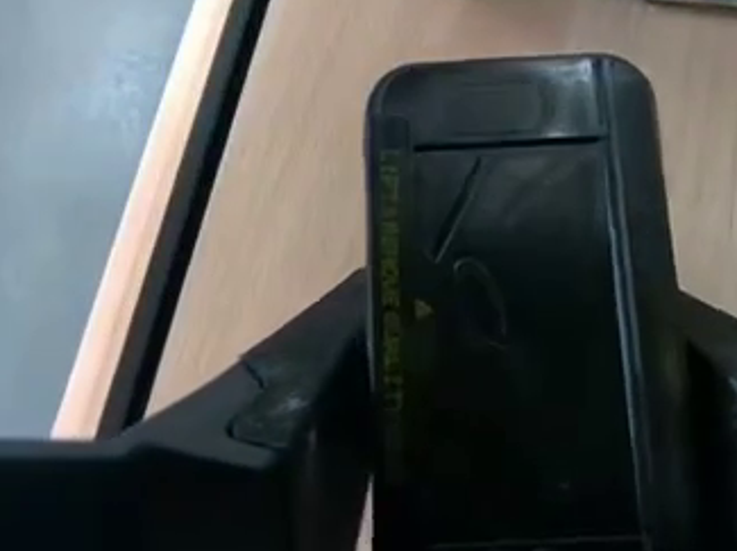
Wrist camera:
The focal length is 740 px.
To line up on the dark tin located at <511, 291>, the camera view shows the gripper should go up.
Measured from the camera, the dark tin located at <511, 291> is 0.08 m away.
